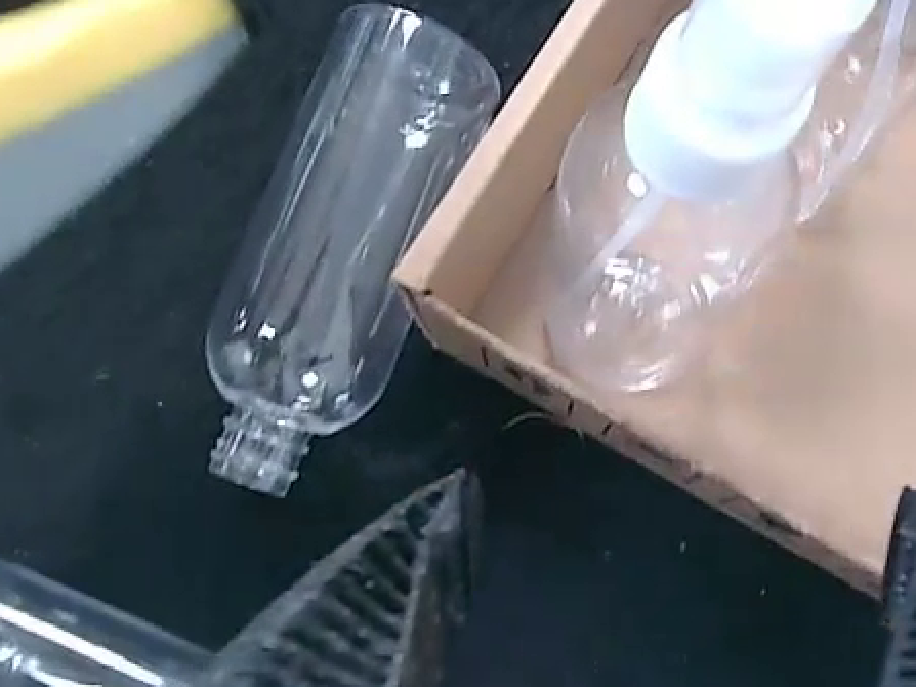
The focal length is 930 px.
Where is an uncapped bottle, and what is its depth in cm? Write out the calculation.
Pixel: (341, 240)
Edge pixels: (245, 488), (430, 18)
Apparent size = √((430 − 245)² + (488 − 18)²) = 505 px
Physical size ≈ 11.5 cm
Depth = focal length × physical size ÷ apparent size = 930 × 11.5 ÷ 505 = 21.2 cm
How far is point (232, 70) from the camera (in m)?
0.247
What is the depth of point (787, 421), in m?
0.237
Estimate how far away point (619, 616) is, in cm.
22.8
